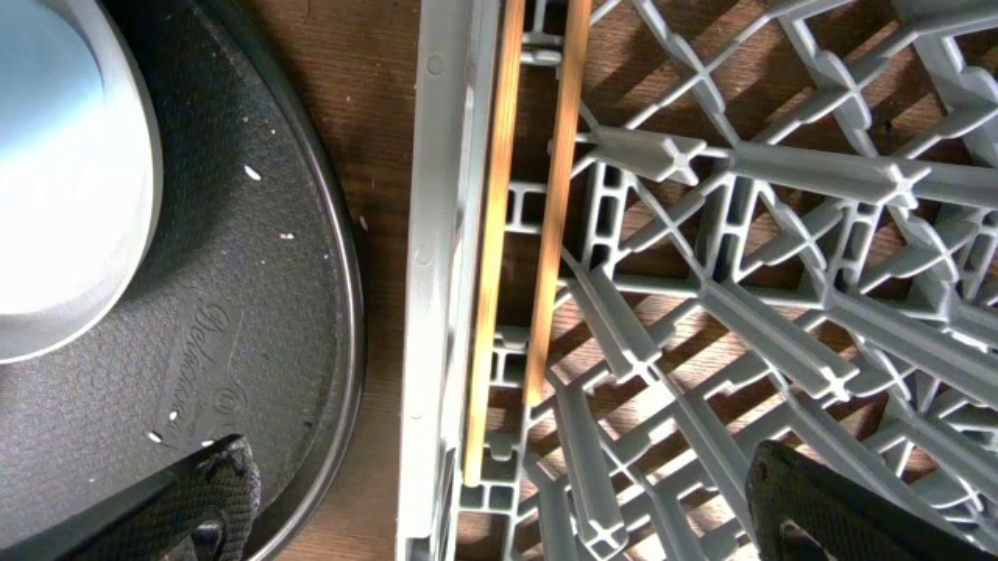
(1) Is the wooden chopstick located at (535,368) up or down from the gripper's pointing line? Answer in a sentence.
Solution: For pointing at the wooden chopstick located at (535,368), the required vertical shift in gripper coordinates is down.
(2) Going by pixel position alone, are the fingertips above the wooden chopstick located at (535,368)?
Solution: No.
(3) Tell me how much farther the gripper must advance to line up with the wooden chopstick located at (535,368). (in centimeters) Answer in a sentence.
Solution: The along-axis distance from the fingertips to the wooden chopstick located at (535,368) works out to 10 cm.
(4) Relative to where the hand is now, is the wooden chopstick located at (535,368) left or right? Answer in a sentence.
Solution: To bring the tool in line with the wooden chopstick located at (535,368), nudge it right.
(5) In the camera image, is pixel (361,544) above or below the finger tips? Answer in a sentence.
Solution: In the camera image, pixel (361,544) is below the finger tips.
